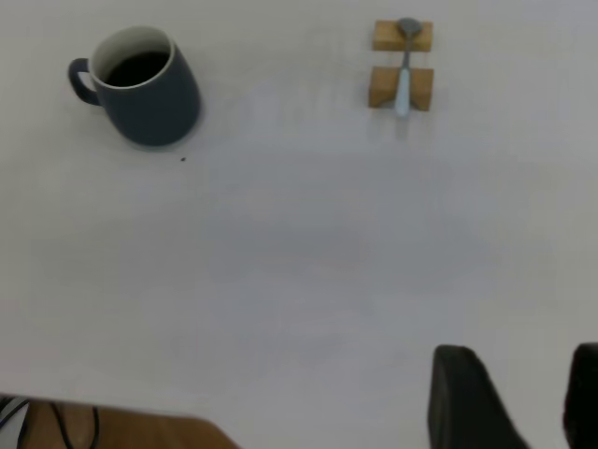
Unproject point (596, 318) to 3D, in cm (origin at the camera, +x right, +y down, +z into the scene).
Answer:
(24.2, 7.1, 46.0)

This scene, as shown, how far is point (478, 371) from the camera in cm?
11.0

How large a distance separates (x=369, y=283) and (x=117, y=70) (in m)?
0.320

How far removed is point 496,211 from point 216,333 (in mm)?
269

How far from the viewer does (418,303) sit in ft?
1.572

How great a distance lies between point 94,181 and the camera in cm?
56.8

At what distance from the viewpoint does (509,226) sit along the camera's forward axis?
0.503 m

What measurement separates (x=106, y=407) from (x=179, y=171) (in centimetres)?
22.8

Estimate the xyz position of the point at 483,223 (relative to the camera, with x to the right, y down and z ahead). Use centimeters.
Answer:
(16.8, -0.6, 50.7)

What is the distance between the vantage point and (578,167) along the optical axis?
523 mm

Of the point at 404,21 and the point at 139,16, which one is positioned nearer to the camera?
the point at 404,21

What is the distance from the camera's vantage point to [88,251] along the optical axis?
0.533m

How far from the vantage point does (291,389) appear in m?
0.458

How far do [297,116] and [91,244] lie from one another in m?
0.238

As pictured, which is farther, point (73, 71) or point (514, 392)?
point (73, 71)

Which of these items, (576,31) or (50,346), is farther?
(576,31)

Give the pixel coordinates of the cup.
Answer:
(154, 98)

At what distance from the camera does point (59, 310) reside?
0.509 meters

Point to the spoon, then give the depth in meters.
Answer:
[404, 79], 0.541 meters
